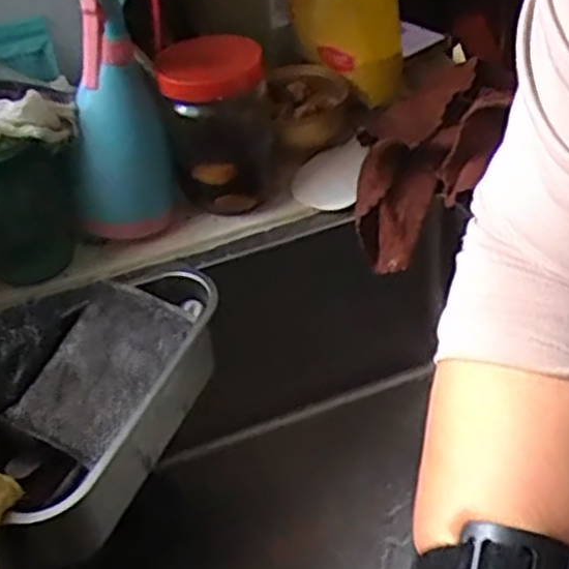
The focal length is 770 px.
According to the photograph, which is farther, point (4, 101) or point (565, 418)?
point (4, 101)

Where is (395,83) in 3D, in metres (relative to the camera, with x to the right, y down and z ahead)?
(0.104, -0.188, 0.726)

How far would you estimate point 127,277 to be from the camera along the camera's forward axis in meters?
0.604

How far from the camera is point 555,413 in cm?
30.2

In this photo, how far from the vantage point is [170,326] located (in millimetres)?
560

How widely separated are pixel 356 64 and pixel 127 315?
0.993ft

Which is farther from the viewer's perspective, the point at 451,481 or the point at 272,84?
the point at 272,84

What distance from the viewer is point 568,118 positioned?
275 mm

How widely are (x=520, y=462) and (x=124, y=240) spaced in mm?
404

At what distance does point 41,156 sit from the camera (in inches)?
22.03

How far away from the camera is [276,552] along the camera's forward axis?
2.378 ft

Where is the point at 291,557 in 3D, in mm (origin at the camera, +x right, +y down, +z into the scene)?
(6, 258, 726)

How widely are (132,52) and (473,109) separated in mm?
271

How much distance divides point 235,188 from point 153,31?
161mm

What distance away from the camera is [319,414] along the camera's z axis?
29.26 inches

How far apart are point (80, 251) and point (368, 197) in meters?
0.234

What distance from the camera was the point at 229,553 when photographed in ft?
2.337

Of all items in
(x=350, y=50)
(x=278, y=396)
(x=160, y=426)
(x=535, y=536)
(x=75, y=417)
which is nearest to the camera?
(x=535, y=536)

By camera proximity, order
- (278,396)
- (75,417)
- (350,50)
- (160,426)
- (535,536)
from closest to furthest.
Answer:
(535,536) < (75,417) < (160,426) < (350,50) < (278,396)

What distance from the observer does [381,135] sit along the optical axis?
2.108 ft

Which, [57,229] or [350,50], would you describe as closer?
[57,229]

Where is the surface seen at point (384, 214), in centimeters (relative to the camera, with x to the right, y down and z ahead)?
(8.1, -5.7, 62.8)

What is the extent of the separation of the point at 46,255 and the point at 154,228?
0.285ft
